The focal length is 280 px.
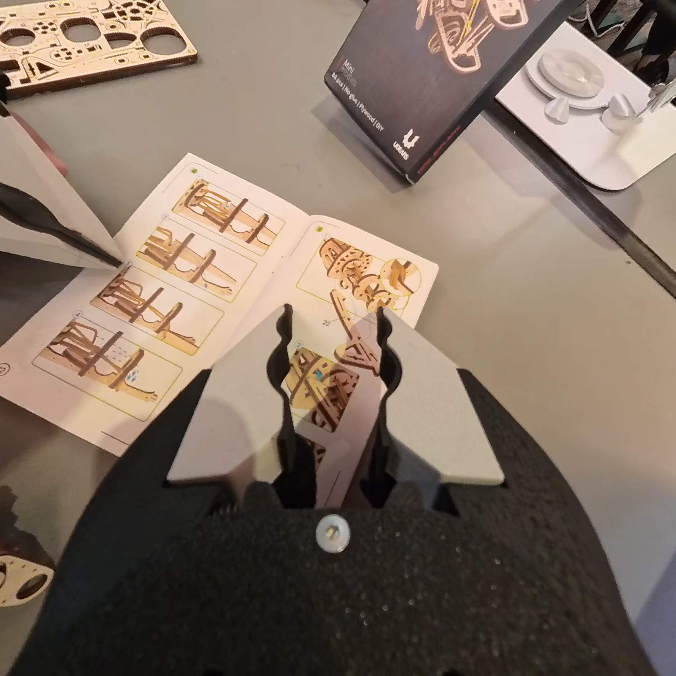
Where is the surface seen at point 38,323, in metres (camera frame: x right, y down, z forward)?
(-0.151, -0.007, 0.143)

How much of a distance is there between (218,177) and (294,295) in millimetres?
99

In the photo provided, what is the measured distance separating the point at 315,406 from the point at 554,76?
0.352m

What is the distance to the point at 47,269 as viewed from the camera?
15.2 cm

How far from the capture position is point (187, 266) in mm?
164

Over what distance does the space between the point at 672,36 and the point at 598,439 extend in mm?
1982

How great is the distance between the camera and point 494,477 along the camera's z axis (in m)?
0.062

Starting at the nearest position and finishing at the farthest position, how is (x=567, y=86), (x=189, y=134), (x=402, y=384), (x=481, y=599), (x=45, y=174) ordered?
(x=481, y=599) → (x=402, y=384) → (x=45, y=174) → (x=189, y=134) → (x=567, y=86)

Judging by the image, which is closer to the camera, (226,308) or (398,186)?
(226,308)

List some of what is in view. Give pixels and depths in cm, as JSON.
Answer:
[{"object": "white paper instruction booklet", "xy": [205, 293], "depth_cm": 16.0}, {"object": "grey table", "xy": [512, 347], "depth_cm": 17.3}]

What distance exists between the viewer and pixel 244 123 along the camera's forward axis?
0.205 m

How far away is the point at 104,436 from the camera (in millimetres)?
131

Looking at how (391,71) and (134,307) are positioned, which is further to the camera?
(391,71)

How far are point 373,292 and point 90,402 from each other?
0.509ft

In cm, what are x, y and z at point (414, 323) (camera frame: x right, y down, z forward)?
(4.5, -0.8, 16.8)

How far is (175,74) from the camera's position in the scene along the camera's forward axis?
0.212 meters

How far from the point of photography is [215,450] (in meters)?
0.068

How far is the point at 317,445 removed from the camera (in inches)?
5.53
